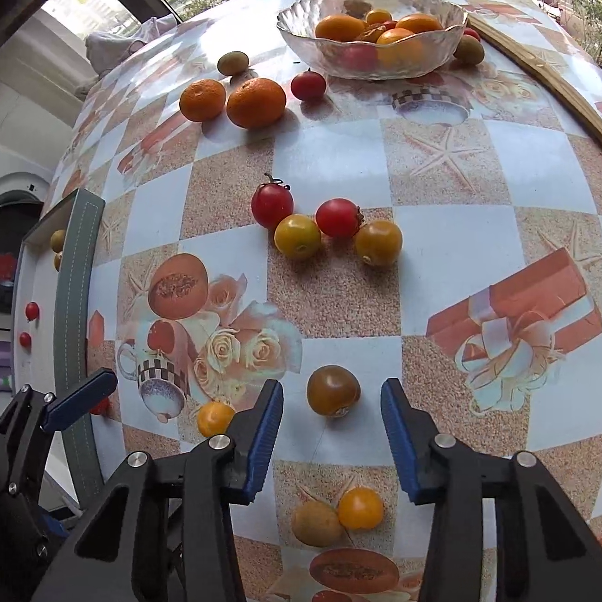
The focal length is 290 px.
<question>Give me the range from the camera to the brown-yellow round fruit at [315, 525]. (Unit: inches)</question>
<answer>roughly 4.2in</answer>
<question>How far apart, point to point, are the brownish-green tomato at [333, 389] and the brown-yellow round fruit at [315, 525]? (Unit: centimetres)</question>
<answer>roughly 6.8cm</answer>
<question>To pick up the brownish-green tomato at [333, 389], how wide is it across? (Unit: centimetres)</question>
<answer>roughly 2.1cm</answer>
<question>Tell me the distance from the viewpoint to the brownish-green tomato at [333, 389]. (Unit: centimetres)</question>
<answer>roughly 11.3cm</answer>
